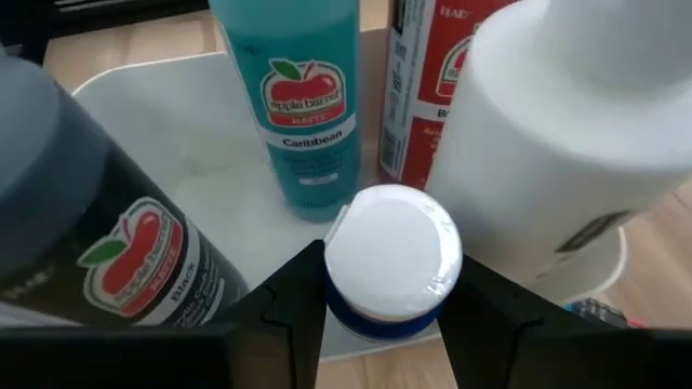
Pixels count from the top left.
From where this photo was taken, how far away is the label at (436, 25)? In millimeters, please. around 123 mm
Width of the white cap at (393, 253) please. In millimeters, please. around 27 mm
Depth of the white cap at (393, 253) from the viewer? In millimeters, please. around 70 mm
